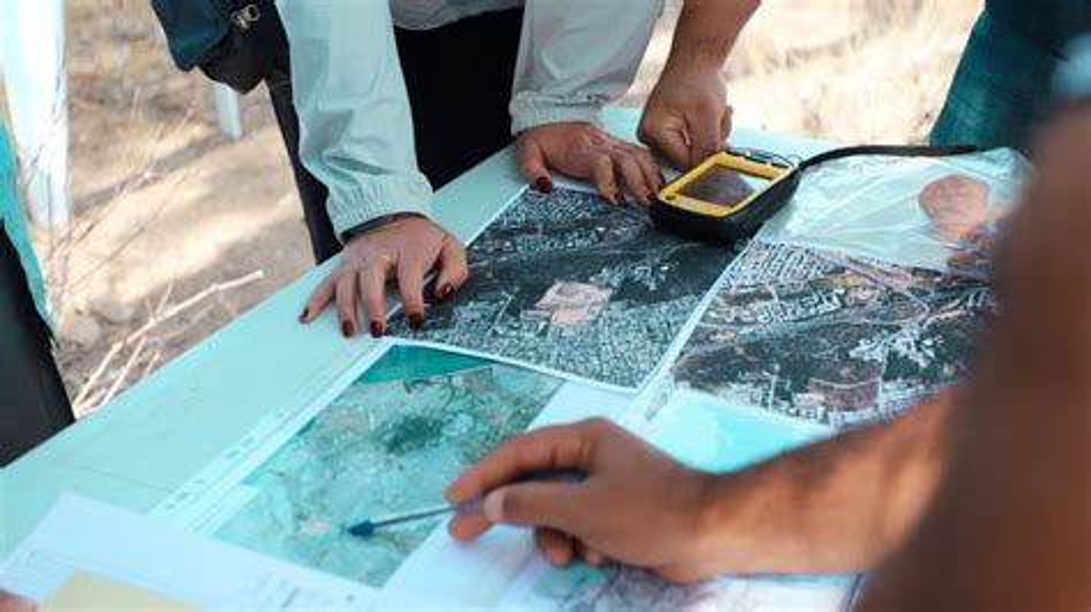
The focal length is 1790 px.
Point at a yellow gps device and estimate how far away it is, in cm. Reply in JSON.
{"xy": [726, 196], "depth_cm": 143.1}
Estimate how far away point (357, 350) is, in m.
1.281
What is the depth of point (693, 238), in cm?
141.0
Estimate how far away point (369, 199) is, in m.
1.403
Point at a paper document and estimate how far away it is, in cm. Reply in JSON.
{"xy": [574, 291], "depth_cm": 134.2}
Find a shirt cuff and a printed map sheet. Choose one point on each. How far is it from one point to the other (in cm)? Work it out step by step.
Shirt cuff: at (378, 201), depth ≈ 139.9 cm
Printed map sheet: at (374, 461), depth ≈ 115.8 cm
Difference across the image ≈ 18.3 cm
Depth difference = 139.9 - 115.8 = 24.1 cm
Distance = sqrt(difference across the image^2 + depth difference^2) = sqrt(18.3^2 + 24.1^2) = 30.3 cm
